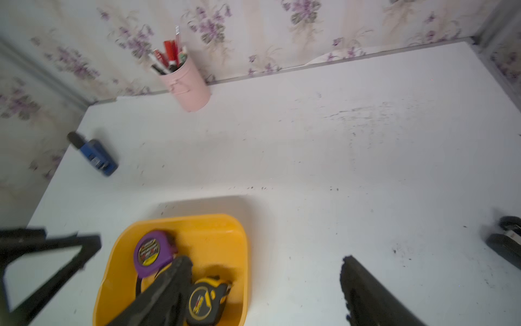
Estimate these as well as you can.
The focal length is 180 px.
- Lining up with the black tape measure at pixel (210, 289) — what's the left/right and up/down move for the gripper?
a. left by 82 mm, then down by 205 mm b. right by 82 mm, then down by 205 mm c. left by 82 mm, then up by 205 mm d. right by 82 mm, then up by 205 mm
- a.
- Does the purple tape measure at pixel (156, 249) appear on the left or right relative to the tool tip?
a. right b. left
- b.
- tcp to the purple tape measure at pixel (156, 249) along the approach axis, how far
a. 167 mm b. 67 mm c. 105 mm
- a.
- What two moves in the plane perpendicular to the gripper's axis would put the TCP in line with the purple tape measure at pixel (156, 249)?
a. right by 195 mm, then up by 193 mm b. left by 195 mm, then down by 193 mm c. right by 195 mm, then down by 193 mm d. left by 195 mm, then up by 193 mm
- b.
